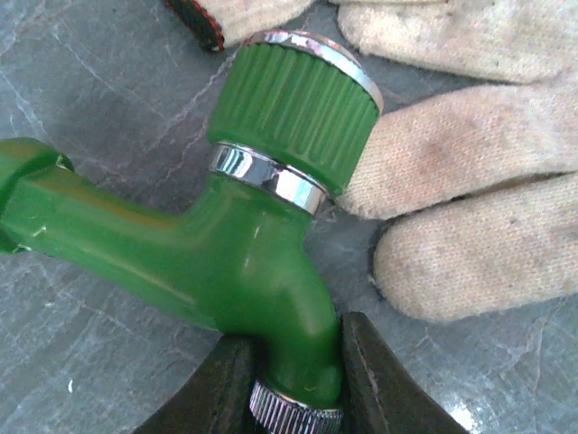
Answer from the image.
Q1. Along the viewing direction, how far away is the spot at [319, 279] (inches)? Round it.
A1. 3in

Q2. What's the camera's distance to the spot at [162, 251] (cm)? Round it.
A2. 8cm

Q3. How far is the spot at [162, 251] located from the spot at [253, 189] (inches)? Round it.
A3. 1in

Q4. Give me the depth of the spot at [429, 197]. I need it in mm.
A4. 95mm

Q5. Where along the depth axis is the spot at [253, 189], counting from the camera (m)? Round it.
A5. 0.08m

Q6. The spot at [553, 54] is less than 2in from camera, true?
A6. no

